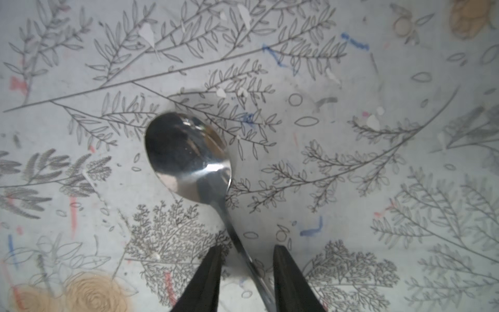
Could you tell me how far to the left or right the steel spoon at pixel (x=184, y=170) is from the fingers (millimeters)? Left by 31 mm.
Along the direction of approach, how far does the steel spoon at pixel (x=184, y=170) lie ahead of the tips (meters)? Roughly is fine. 0.01 m.
